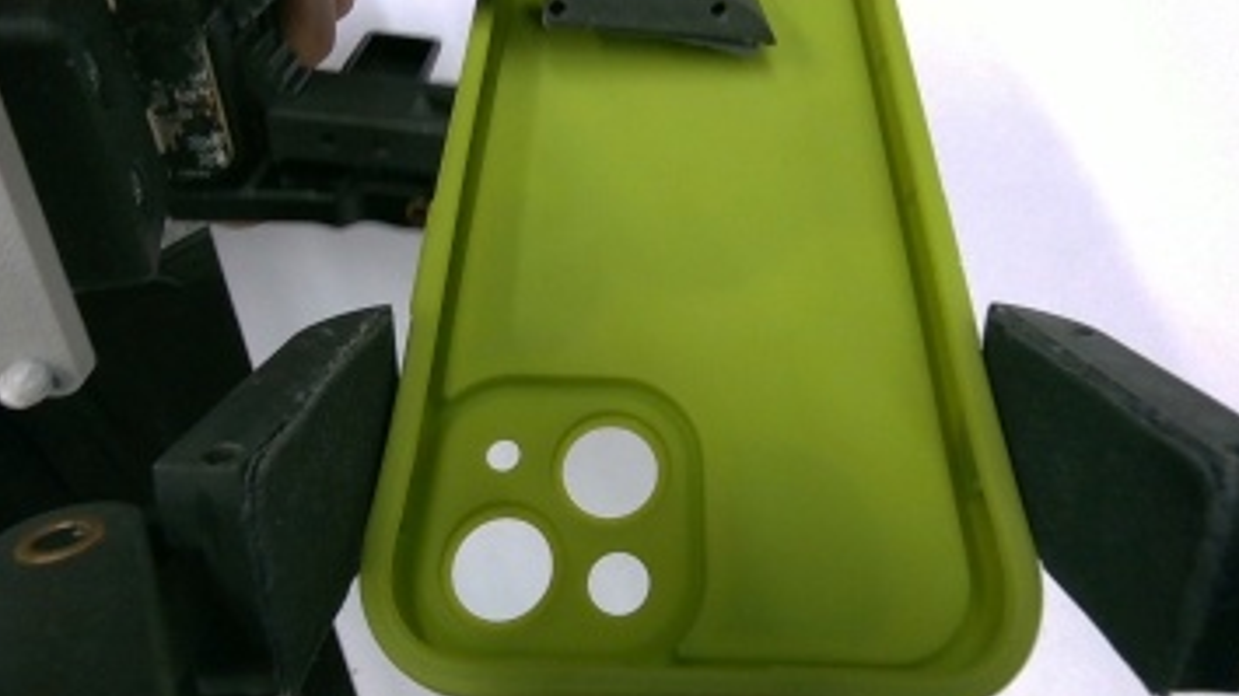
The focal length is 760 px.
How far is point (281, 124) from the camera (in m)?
0.149
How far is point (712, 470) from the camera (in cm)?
9.0
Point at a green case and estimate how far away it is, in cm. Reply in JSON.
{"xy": [691, 292], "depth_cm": 10.0}
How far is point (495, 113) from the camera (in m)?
0.124
